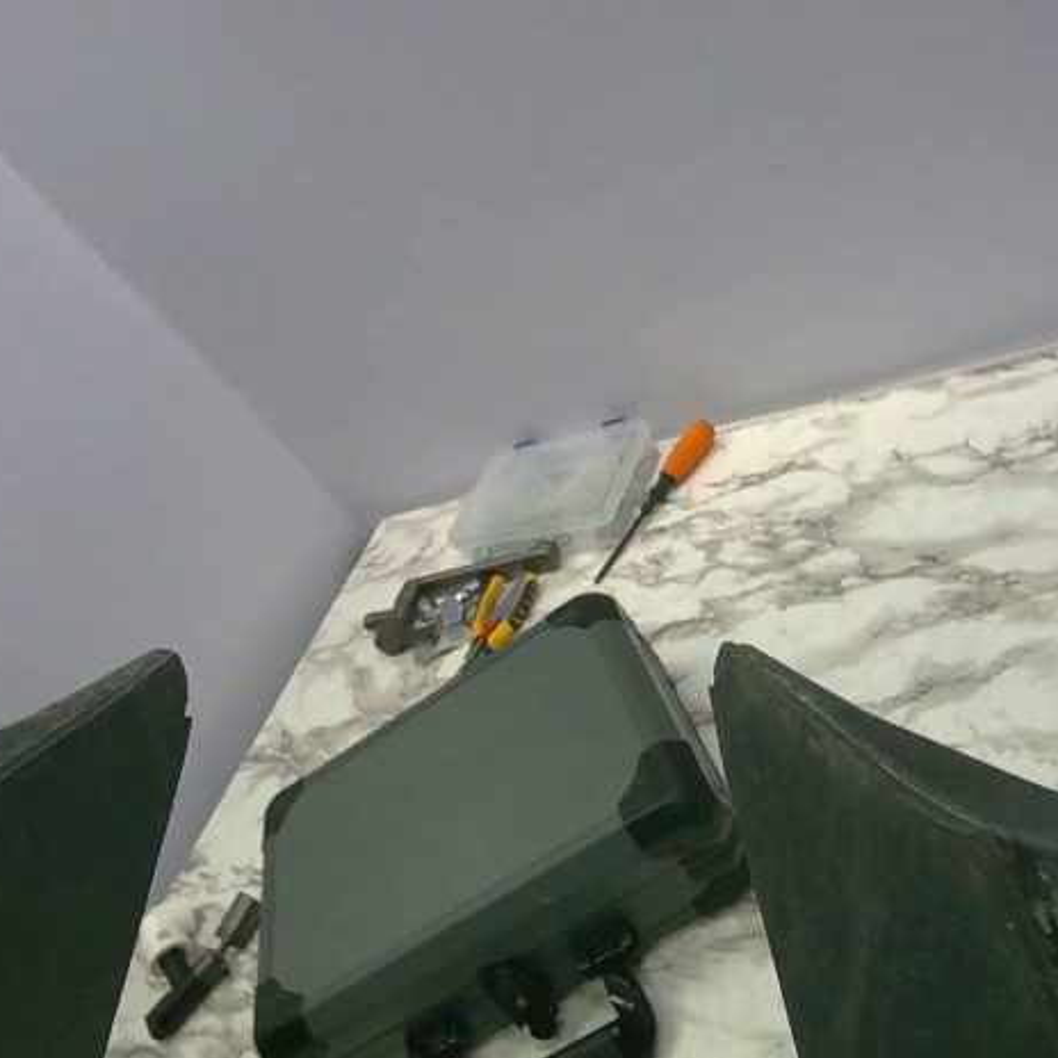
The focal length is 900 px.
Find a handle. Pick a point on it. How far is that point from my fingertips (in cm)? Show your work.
Where the fingertips would meet: pixel (448, 671), depth ≈ 14.9 cm
Handle: pixel (696, 443), depth ≈ 82.8 cm
Forward = object depth - fingertip depth = 82.8 - 14.9 = 67.9 cm
Right of the fingertips ≈ 20.3 cm
Down from the fingertips ≈ -12.2 cm
Straight-line distance = sqrt(forward^2 + right^2 + down^2) = sqrt(67.9^2 + 20.3^2 + (-12.2)^2) = 71.9 cm
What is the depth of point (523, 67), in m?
0.678
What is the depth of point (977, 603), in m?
0.564
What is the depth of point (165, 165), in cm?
87.0
